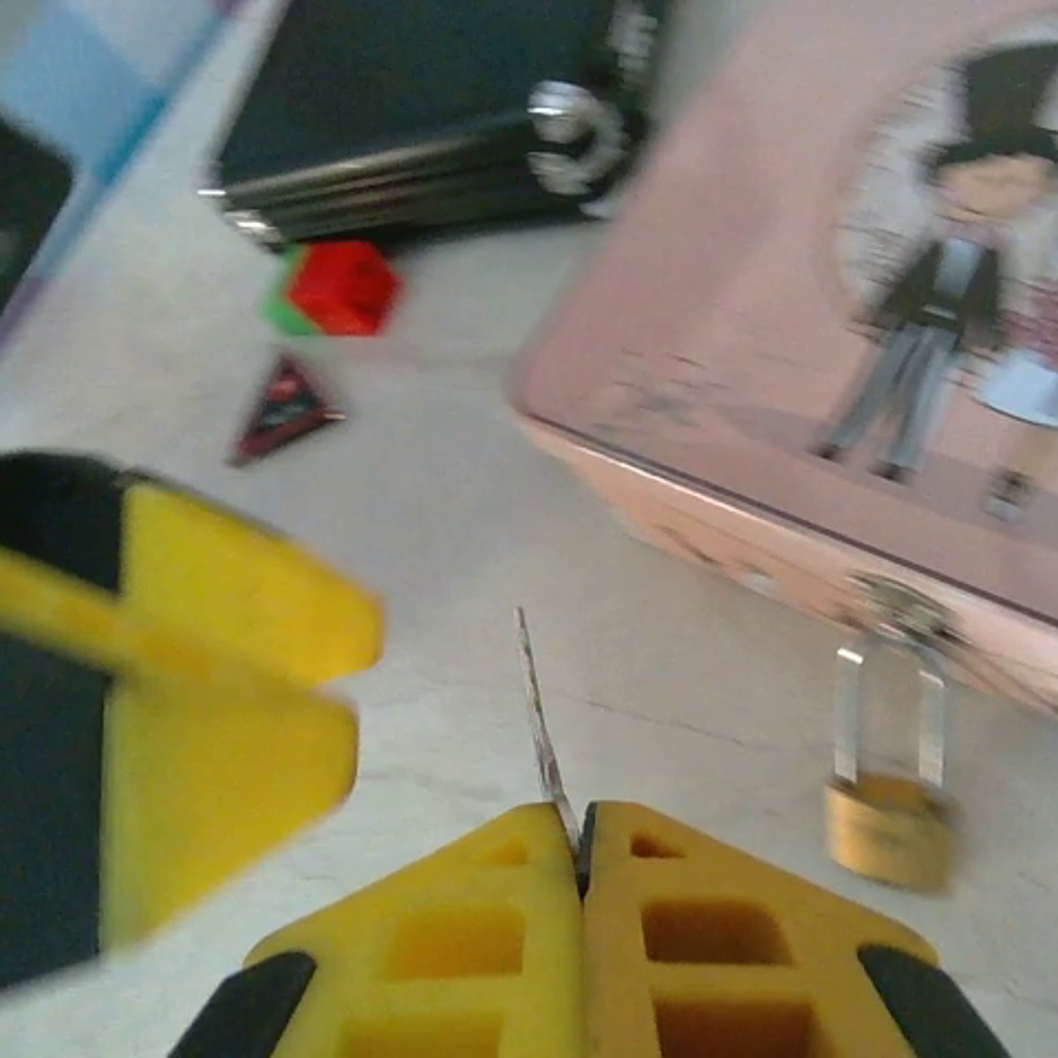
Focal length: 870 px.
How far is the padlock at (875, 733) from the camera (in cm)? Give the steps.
Real span ≈ 2.9 cm
Endpoints: (836, 733), (944, 733)
Span in the image = 944 − 836 = 108 px
Depth = focal length × real span / span in the image = 870 × 2.9 / 108 = 23.4 cm
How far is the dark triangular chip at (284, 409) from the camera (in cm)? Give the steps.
Real span ≈ 5.1 cm
Endpoints: (234, 453), (314, 384)
Span in the image = √((314 − 234)² + (453 − 384)²) = 106 px
Depth = focal length × real span / span in the image = 870 × 5.1 / 106 = 41.9 cm
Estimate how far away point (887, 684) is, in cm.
25.3
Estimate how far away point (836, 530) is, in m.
0.189
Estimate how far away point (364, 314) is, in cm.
41.0
